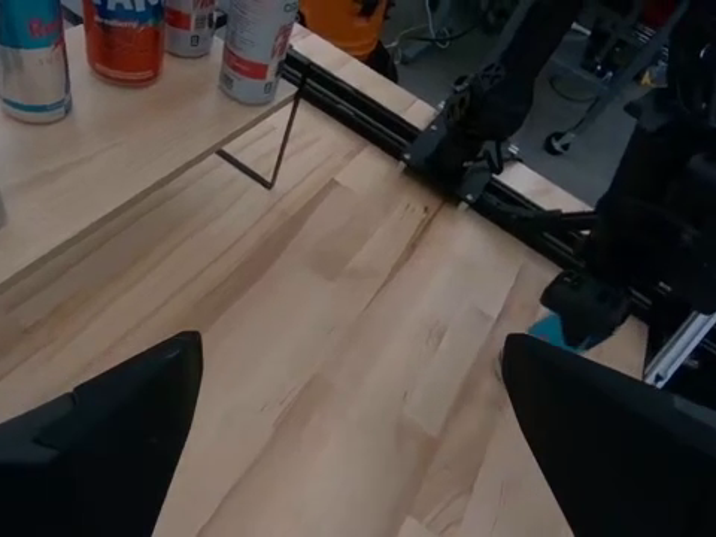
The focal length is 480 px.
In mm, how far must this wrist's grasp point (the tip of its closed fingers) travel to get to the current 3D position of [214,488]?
340

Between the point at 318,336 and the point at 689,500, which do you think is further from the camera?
the point at 318,336

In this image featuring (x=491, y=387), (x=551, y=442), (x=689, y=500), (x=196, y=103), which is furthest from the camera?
(x=491, y=387)

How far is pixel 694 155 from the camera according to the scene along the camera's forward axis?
33.8cm

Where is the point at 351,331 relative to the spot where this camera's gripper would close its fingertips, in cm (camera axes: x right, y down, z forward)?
(-0.8, 4.9, 41.5)

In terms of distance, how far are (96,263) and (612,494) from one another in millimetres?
491

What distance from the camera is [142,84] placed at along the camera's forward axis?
1.365 feet

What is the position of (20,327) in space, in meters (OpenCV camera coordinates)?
(-0.300, 0.052, 0.399)

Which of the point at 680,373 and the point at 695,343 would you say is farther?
the point at 680,373

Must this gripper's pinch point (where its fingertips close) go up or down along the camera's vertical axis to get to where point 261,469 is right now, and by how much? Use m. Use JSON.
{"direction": "down", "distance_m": 0.153}

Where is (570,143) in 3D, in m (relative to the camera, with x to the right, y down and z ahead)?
(1.141, -0.674, 2.724)

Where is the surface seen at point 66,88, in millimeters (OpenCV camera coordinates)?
(-228, -141, 357)

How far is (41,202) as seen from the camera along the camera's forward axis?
1.040 ft

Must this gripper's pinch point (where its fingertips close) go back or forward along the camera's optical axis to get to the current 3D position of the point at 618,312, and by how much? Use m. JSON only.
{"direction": "forward", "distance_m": 0.267}

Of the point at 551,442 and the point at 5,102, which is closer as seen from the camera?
the point at 551,442

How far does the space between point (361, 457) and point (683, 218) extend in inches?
12.48

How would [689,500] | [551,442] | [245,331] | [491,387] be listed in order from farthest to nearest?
[491,387], [245,331], [551,442], [689,500]

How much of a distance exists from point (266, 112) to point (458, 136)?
320 mm

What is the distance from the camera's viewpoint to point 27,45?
307 mm

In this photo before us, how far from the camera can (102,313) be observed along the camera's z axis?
435 millimetres

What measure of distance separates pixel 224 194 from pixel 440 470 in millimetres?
387

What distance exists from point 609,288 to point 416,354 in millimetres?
210

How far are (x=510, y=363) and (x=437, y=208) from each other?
2.011 ft

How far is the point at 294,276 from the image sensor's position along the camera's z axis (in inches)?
21.34

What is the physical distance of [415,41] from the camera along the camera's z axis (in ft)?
9.22

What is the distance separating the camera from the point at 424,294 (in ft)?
1.96

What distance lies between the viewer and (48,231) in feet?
1.01
